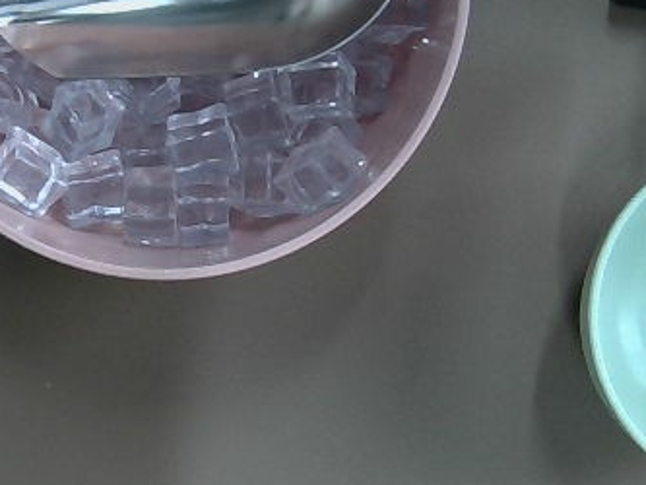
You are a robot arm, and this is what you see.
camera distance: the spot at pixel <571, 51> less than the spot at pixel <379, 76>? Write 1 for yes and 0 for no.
0
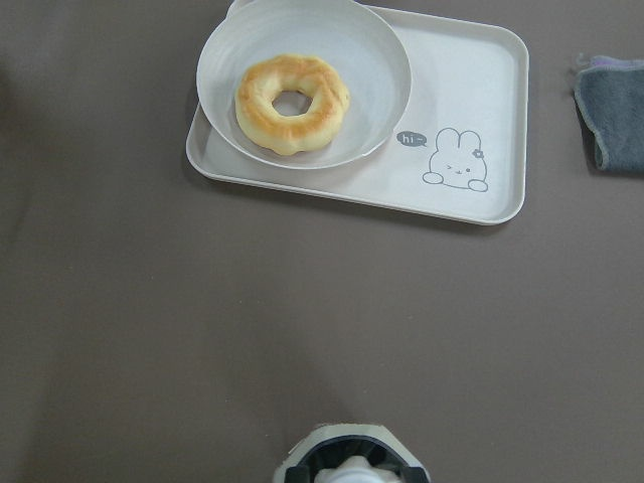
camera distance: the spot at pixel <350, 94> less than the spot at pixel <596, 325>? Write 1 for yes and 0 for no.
0
